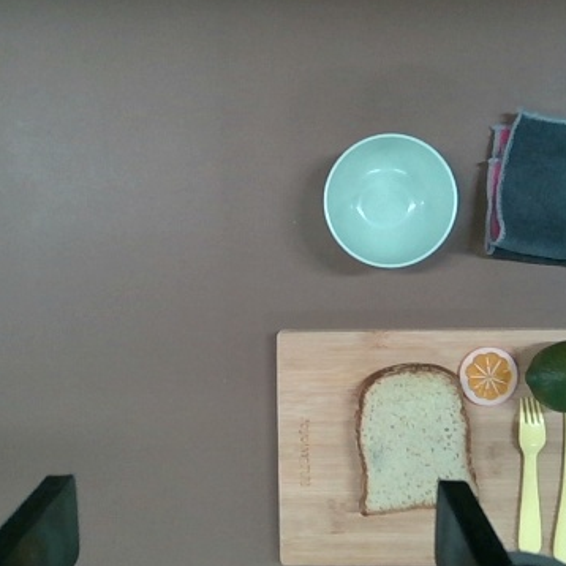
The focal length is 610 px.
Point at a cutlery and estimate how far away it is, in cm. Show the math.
Pixel: (532, 421)
Edges: (532, 396), (532, 550)
Apparent span = 550 - 396 = 154 px
Physical span ≈ 15.4 cm
Depth = focal length × physical span / apparent span = 610 × 15.4 / 154 = 61.0 cm
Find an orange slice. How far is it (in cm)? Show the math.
Pixel: (490, 377)
Edges: (460, 382), (517, 370)
Apparent span = √((517 - 460)² + (382 - 370)²) = 58 px
Physical span ≈ 5.6 cm
Depth = focal length × physical span / apparent span = 610 × 5.6 / 58 = 58.9 cm
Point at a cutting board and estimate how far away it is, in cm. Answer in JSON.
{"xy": [324, 366], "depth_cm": 60.0}
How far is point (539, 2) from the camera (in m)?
0.586
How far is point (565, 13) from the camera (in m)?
0.586
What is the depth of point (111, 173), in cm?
60.8
